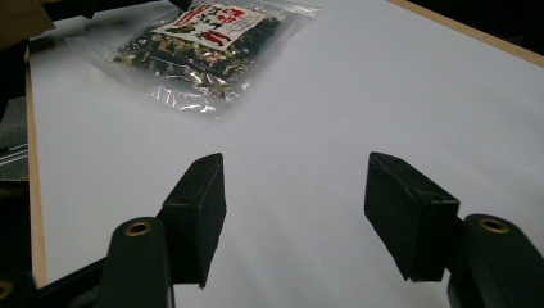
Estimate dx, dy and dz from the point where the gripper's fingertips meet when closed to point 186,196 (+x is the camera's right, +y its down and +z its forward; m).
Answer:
(-0.031, 0.004, -0.041)

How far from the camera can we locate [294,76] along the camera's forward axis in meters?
0.310

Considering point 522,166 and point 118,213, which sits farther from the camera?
point 522,166

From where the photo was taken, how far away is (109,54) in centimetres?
32.1

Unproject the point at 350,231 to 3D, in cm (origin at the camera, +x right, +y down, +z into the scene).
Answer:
(5.4, 5.3, 19.0)

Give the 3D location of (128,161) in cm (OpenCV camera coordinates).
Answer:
(-12.0, 0.6, 23.3)

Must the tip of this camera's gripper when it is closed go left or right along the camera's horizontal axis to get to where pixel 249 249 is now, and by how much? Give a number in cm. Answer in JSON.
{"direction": "left", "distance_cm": 2.3}

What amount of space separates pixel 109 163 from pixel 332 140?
191 mm

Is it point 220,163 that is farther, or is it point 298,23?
point 298,23

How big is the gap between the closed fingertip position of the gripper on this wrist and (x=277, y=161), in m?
0.119

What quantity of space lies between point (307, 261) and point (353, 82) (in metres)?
0.203

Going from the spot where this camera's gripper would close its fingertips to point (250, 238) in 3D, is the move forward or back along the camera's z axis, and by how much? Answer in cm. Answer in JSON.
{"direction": "forward", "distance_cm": 7.5}

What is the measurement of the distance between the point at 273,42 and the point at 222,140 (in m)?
0.159

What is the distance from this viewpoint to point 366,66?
324 millimetres

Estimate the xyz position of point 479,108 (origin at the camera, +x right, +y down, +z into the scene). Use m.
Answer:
(0.206, -0.045, 0.274)

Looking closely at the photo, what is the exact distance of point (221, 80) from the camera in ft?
0.923

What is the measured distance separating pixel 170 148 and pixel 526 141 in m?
0.313

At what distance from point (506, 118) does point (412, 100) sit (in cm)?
8.5

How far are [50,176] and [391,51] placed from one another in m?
0.380

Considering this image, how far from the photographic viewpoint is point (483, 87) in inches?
11.65

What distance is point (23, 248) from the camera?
260 mm

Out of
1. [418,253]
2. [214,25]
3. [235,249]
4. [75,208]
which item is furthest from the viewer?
[214,25]

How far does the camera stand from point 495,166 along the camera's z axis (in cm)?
22.6

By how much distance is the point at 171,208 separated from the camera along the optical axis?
68 millimetres

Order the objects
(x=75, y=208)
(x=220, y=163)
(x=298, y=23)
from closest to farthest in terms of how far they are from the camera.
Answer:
(x=220, y=163)
(x=75, y=208)
(x=298, y=23)

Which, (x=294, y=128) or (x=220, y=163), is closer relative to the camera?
(x=220, y=163)

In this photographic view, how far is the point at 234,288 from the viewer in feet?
0.548
